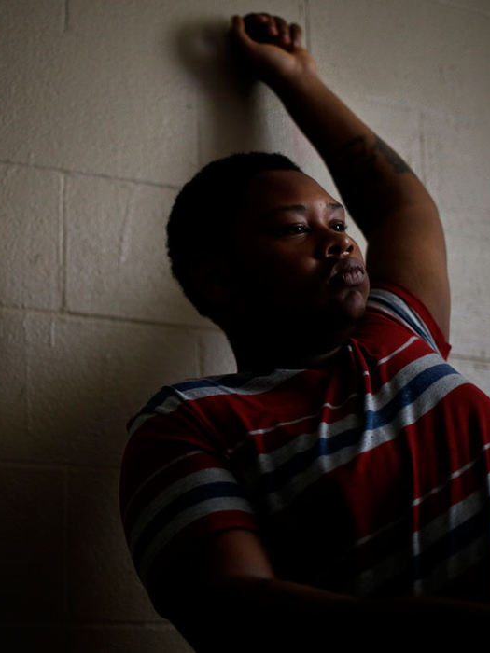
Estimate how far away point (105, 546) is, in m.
1.528
